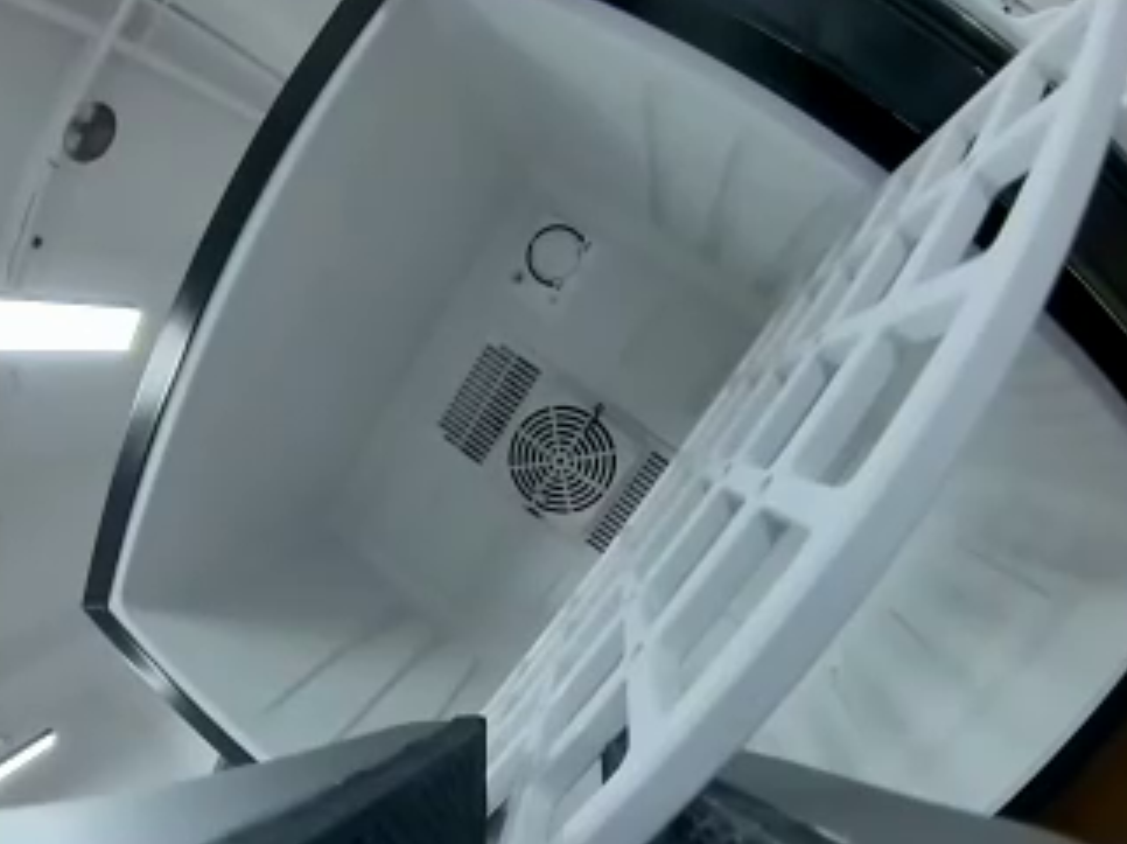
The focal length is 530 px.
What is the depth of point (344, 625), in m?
0.356
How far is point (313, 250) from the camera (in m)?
0.229
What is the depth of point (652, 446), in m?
0.375
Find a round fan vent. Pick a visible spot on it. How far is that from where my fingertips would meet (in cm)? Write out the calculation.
Where the fingertips would meet: at (524, 711), depth: about 10.7 cm
Round fan vent: at (568, 453), depth: about 38.5 cm
Ahead = object depth - fingertip depth = 38.5 - 10.7 = 27.8 cm
Right of the fingertips: about 1.5 cm
Down from the fingertips: about -6.0 cm
Total distance = sqrt(ahead^2 + right^2 + down^2) = sqrt(27.8^2 + 1.5^2 + (-6.0)^2) = 28.5 cm
